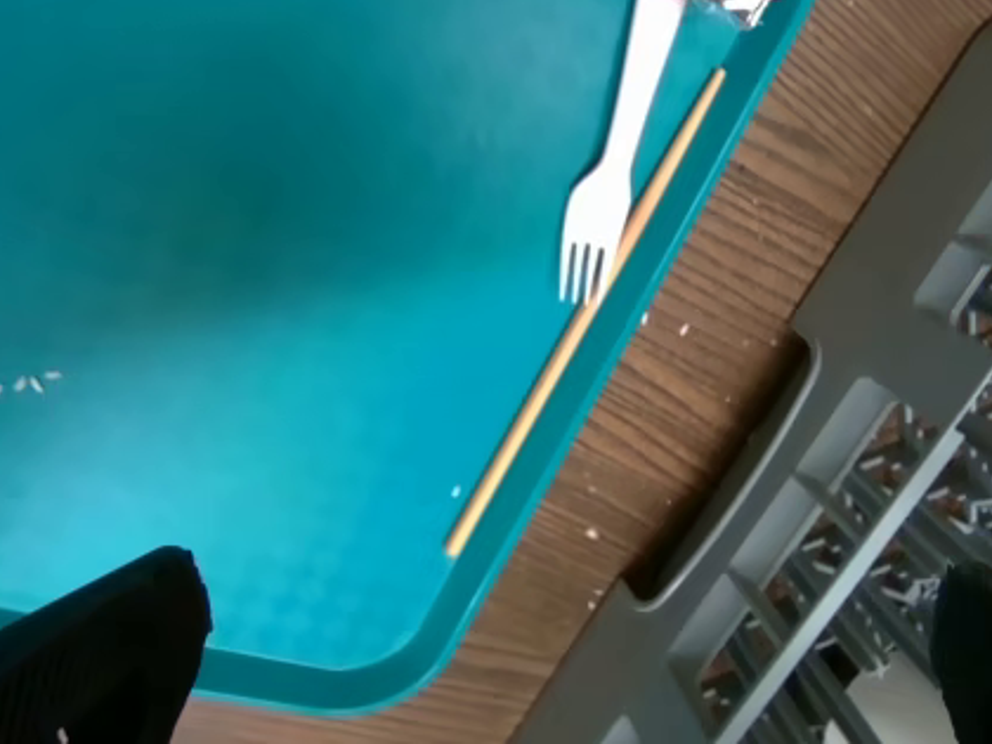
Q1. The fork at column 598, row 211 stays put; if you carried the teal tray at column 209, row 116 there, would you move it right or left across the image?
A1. Right.

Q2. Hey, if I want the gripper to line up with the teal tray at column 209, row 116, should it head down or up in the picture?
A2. Up.

